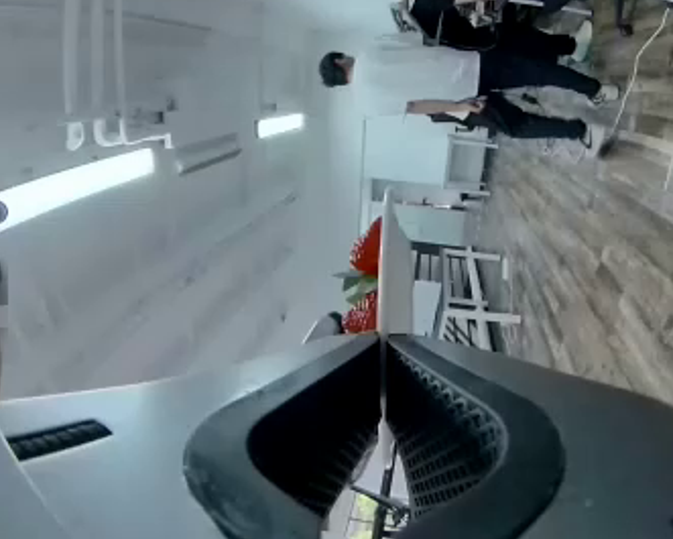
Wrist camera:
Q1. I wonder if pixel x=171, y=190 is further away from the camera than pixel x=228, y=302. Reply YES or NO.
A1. NO

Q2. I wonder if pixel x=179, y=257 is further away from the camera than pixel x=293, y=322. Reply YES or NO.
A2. NO

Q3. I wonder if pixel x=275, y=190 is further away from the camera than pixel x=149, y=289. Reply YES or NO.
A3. YES

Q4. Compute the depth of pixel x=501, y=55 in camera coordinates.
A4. 3.9 ft

